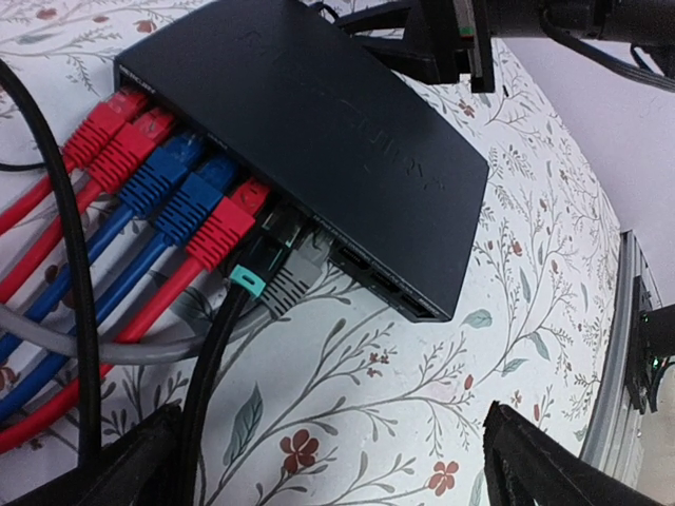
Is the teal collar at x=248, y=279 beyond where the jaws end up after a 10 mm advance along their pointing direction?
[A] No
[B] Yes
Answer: B
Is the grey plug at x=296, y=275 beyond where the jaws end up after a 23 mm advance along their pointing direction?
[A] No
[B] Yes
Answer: B
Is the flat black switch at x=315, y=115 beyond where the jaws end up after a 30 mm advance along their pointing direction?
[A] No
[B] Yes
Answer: B
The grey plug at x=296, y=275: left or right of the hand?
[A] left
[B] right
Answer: A
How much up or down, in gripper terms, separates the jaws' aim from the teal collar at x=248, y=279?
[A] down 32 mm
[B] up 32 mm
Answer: B
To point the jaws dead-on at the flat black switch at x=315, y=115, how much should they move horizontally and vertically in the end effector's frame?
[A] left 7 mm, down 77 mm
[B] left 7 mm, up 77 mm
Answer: B
